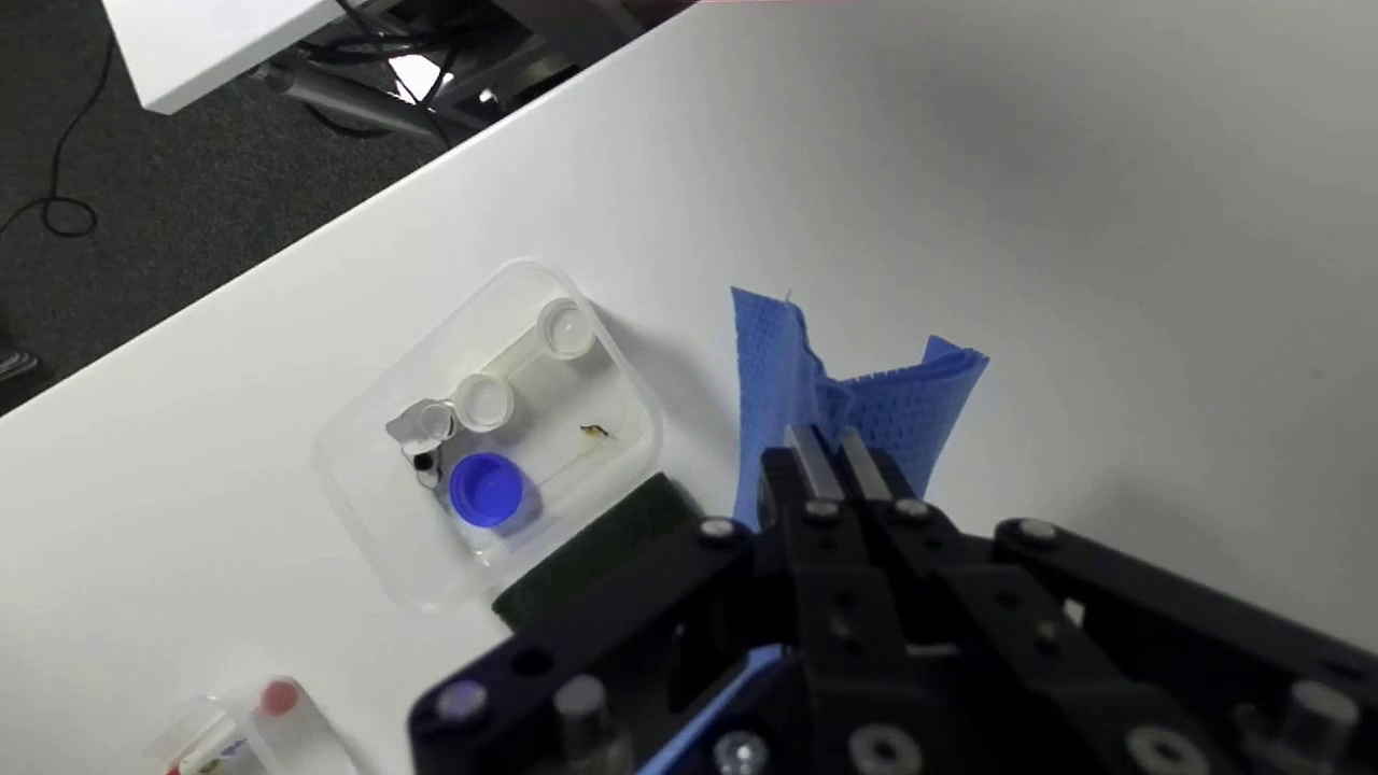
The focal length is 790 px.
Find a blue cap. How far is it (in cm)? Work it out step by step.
Pixel: (486, 477)
Endpoints: (486, 452), (486, 526)
Size in the image = 526 - 452 = 74 px
Actual size ≈ 4.0 cm
Distance = focal length * actual size / size in the image = 790 * 4.0 / 74 = 42.7 cm
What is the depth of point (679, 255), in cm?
38.1
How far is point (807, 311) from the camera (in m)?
0.37
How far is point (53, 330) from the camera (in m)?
1.61
